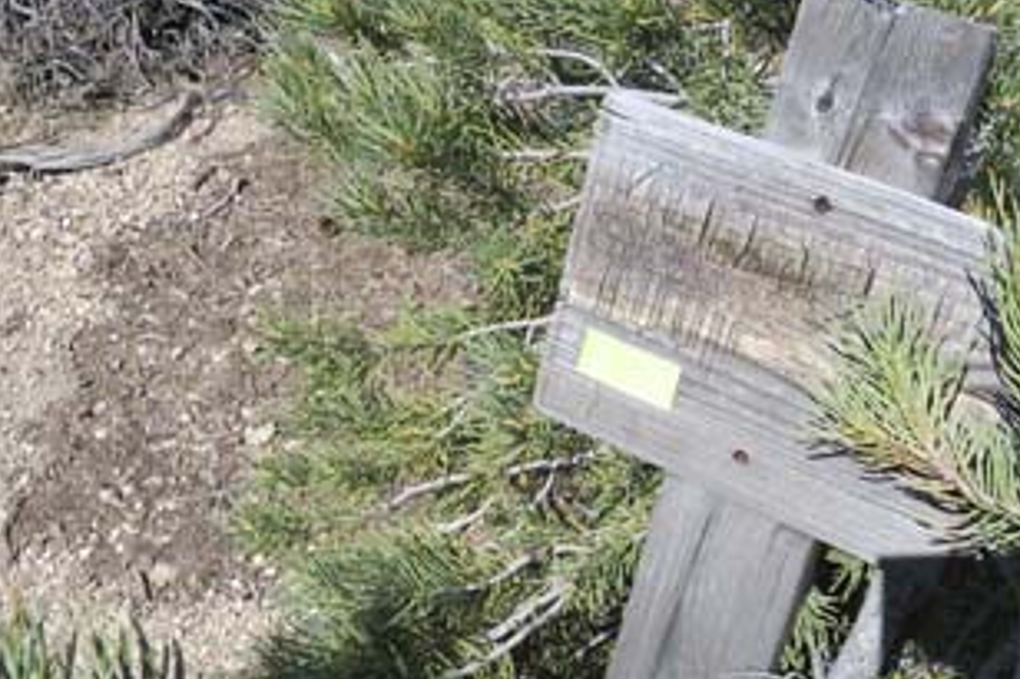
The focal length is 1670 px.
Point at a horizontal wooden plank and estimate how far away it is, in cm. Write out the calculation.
Location: (736, 442)
Edge pixels: (548, 349), (948, 548)
Size in pixels = sqrt((948 - 548)^2 + (548 - 349)^2) = 447 px
Real size ≈ 33.1 cm
Distance = focal length * real size / size in pixels = 1670 * 33.1 / 447 = 123.7 cm
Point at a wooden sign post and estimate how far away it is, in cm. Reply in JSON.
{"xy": [736, 432], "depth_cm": 123.8}
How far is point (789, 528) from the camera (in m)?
1.275
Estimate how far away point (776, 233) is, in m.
1.162
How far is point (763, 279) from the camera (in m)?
1.176
